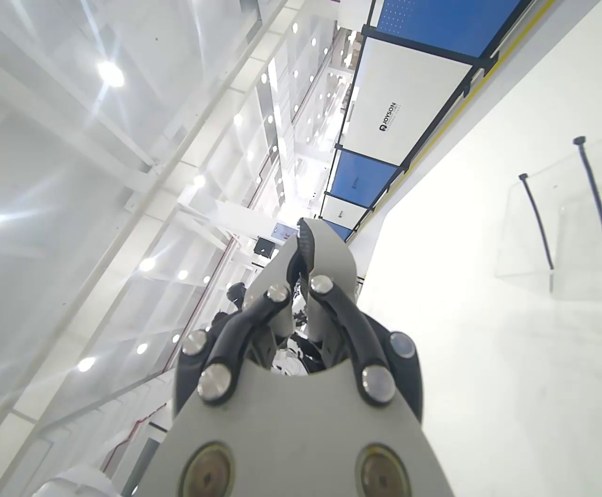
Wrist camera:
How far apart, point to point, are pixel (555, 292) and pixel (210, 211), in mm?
4105 mm
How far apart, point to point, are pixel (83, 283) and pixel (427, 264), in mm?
3888 mm
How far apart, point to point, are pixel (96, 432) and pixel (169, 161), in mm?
4281 mm
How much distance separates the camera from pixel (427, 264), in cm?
37.8 cm
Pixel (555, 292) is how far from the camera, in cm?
16.6 cm
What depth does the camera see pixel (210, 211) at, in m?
3.682 m
